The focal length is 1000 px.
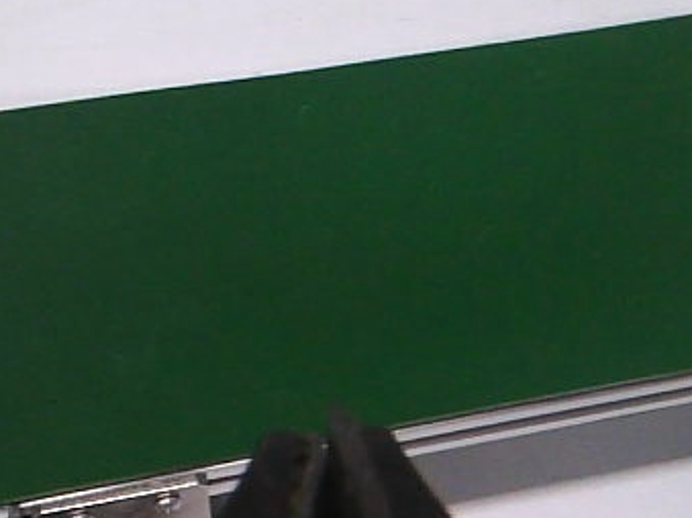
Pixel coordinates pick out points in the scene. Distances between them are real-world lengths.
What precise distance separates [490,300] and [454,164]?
0.188 feet

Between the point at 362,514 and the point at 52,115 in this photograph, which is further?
the point at 52,115

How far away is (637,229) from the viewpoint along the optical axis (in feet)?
1.118

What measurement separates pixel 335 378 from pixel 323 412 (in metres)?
0.012

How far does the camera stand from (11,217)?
0.331 meters

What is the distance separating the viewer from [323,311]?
1.039ft

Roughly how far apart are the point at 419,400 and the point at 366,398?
1.6cm

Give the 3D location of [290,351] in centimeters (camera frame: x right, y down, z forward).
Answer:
(-1.7, 2.9, 30.8)

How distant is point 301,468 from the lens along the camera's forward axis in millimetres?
104

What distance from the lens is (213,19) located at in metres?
0.488

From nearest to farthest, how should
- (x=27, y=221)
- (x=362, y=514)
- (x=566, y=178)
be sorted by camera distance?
(x=362, y=514)
(x=27, y=221)
(x=566, y=178)

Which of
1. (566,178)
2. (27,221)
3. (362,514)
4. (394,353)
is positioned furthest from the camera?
(566,178)

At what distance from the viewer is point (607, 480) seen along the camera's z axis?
362 mm

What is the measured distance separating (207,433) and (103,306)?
0.182ft

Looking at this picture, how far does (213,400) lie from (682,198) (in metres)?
0.176

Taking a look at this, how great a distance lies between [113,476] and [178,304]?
0.059m

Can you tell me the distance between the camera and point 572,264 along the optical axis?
13.04 inches

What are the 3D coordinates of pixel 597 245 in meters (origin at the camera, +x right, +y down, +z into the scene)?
(0.084, -0.004, 0.336)

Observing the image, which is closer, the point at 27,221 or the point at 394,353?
the point at 394,353

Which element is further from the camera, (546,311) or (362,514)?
(546,311)

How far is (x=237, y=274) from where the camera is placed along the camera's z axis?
32.3cm

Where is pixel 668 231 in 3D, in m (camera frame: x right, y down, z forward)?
(0.108, -0.009, 0.341)

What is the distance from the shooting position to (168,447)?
0.944ft
